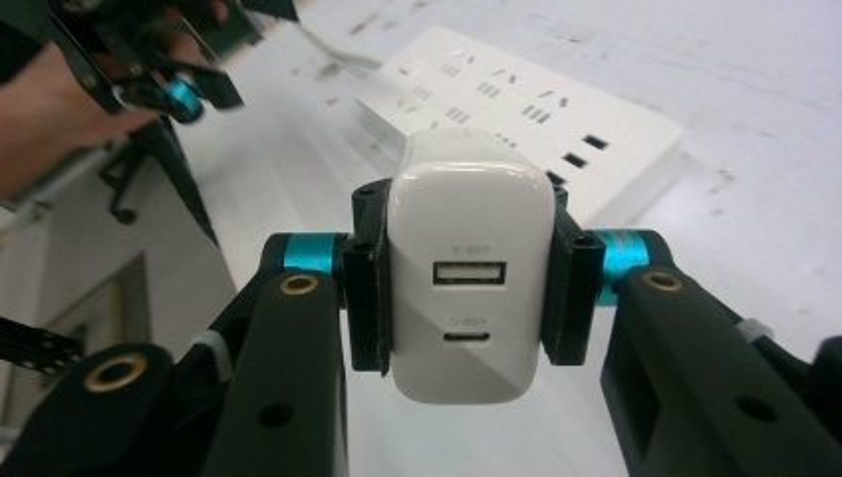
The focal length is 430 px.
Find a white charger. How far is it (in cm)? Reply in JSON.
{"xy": [471, 197], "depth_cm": 8.0}
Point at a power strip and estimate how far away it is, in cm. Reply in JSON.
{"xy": [451, 84], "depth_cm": 28.3}
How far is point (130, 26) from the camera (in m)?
0.229
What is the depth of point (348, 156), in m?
0.336
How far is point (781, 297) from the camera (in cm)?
17.0
